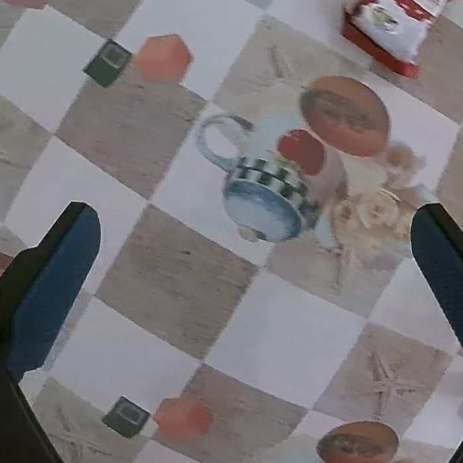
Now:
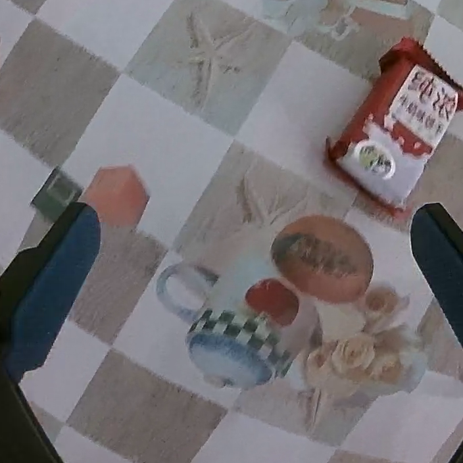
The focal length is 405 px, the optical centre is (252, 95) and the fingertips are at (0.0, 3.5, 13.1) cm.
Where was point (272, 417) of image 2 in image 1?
[302, 279]
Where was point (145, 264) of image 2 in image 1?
[186, 116]
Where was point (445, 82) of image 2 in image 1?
out of view
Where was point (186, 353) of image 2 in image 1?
[221, 203]
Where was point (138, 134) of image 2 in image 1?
[182, 9]
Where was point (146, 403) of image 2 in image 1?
[180, 264]
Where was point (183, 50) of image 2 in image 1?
out of view
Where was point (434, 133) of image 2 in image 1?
[433, 5]
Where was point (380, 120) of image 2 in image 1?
out of view
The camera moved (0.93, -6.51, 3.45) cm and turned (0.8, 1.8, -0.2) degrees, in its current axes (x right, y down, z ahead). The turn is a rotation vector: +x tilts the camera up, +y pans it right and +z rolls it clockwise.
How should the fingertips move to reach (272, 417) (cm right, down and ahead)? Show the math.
Match in image 1: (302, 279)
Lens distortion: too large to triangulate
Depth: about 15.4 cm
Right of the camera: about 1.0 cm
Down from the camera: about 16.0 cm
From the fingertips = (right, down, depth) - fingertips = (1.0, 16.0, 15.4) - (0.0, 3.5, 13.1) = (1.0, 12.5, 2.3) cm
Between the fingers? no
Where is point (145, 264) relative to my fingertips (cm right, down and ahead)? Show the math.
Match in image 1: (186, 116)
Lens distortion: too large to triangulate
Depth: about 17.3 cm
Right of the camera: about -5.0 cm
Down from the camera: about 7.9 cm
From the fingertips = (right, down, depth) - fingertips = (-5.0, 7.9, 17.3) - (0.0, 3.5, 13.1) = (-5.0, 4.4, 4.2) cm
Between the fingers? no
